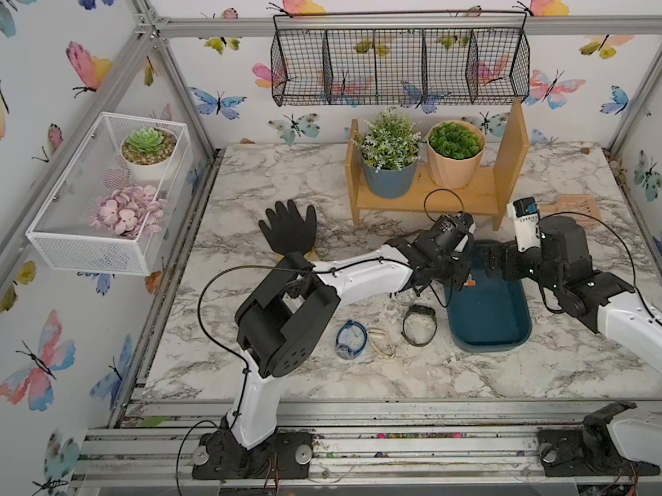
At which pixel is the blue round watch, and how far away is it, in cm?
(351, 336), 89.0 cm
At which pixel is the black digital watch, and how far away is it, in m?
(422, 308), 0.874 m
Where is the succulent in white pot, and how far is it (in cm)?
(146, 152), 72.6 cm
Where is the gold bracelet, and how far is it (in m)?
(375, 333), 0.879 m
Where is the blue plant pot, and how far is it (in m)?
(385, 184), 1.049 m
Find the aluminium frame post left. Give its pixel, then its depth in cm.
(154, 36), 94.7 cm
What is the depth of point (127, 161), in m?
0.72
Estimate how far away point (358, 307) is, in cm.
93.3
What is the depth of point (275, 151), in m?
1.24
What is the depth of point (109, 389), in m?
0.84
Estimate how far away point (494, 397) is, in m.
0.82
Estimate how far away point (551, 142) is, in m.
1.24
